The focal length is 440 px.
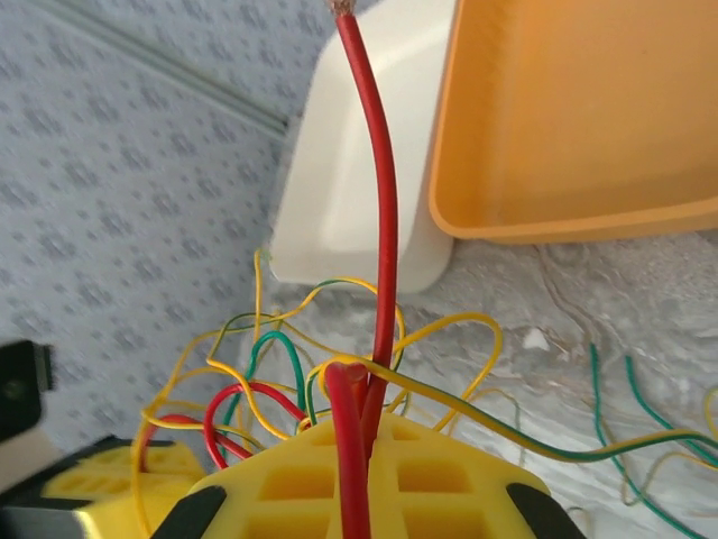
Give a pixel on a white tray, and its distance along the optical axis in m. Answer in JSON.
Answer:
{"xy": [338, 191], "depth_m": 0.631}

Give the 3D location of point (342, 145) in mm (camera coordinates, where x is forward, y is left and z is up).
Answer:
(642, 26, 183)

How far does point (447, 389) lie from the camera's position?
41.1 cm

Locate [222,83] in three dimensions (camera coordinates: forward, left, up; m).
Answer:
(0.799, 0.253, 0.342)

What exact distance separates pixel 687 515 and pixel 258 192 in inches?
30.88

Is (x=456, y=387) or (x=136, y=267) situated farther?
(x=136, y=267)

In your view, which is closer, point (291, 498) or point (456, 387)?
point (291, 498)

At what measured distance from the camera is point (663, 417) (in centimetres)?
28.0

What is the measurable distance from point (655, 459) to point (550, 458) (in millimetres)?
67

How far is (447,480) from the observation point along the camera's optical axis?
0.236 feet

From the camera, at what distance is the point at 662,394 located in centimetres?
28.4

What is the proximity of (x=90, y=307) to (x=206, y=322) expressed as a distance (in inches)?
7.25

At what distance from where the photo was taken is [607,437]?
301 mm

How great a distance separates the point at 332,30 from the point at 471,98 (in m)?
0.33

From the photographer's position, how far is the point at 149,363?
0.71 m

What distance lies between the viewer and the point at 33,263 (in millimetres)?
618

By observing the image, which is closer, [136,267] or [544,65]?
[544,65]

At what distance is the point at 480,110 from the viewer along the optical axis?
1.406 ft
